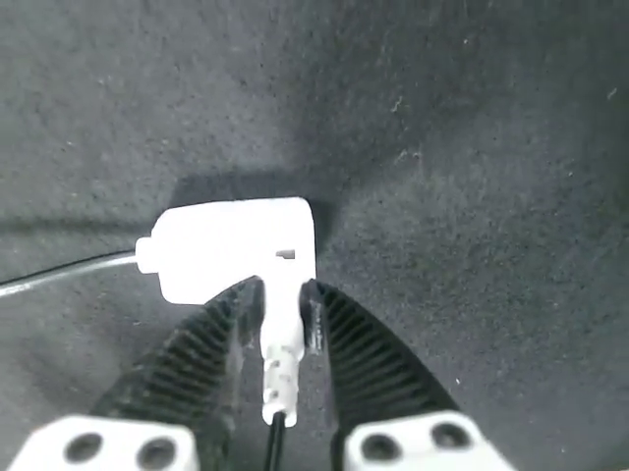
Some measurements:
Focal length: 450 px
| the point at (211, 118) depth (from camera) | 16.3 centimetres |
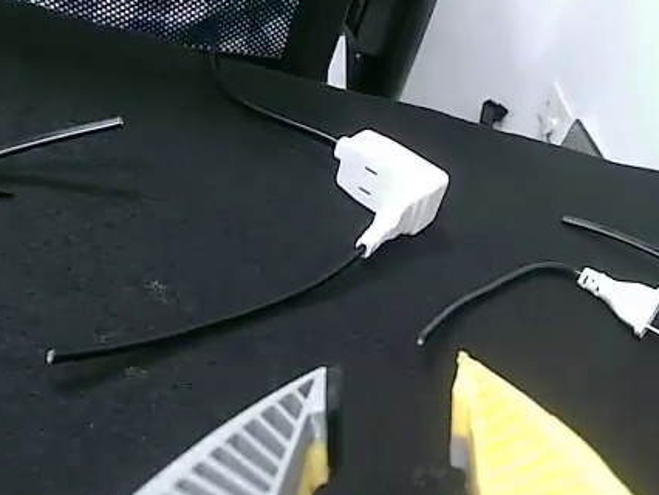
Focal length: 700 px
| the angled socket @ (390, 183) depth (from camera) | 30.9 centimetres |
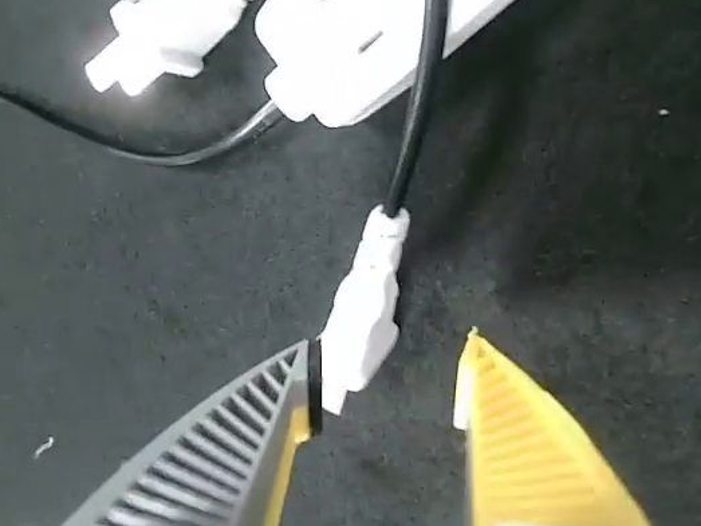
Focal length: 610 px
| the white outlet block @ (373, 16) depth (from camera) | 11.9 centimetres |
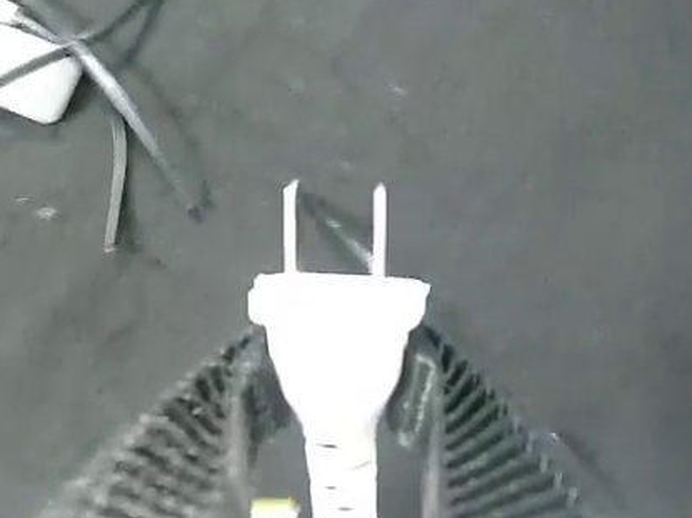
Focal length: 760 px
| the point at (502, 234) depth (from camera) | 30.6 centimetres |
